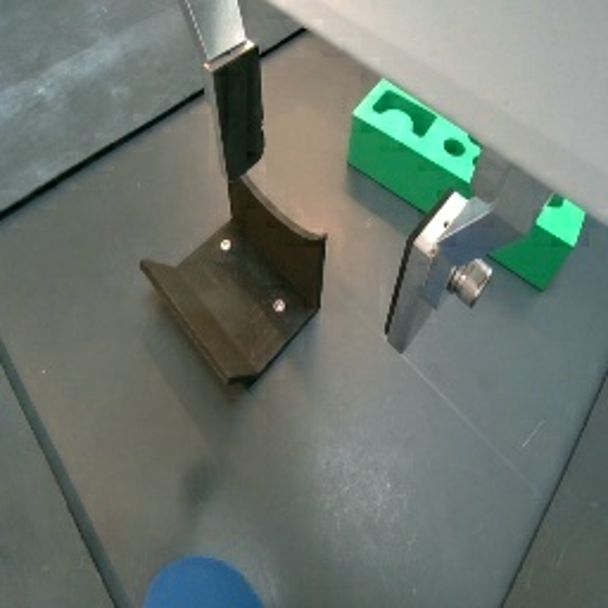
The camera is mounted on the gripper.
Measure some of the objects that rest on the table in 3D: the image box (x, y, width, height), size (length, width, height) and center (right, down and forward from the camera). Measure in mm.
black plastic bracket: [140, 178, 185, 207], [117, 105, 60], [-62, -16, 320] mm

